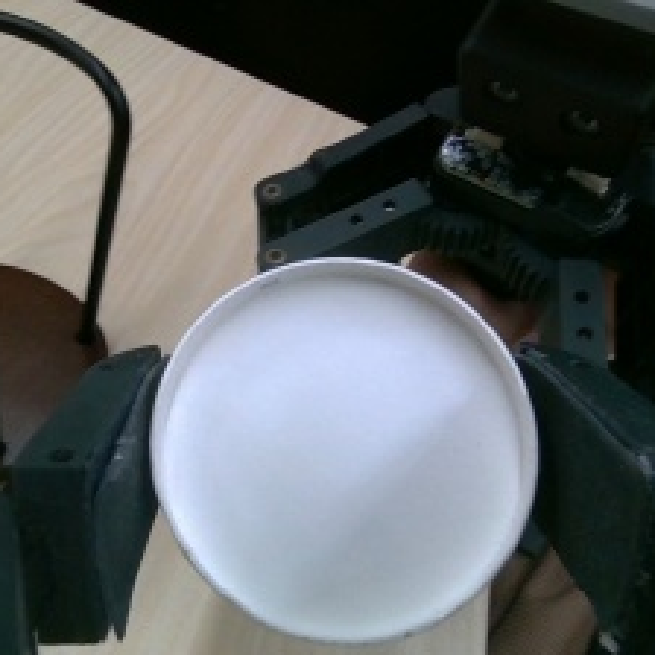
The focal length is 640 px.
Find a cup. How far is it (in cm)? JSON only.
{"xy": [343, 437], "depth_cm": 8.4}
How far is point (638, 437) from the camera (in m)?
0.072
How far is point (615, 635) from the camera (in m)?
0.072
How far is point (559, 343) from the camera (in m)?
0.145
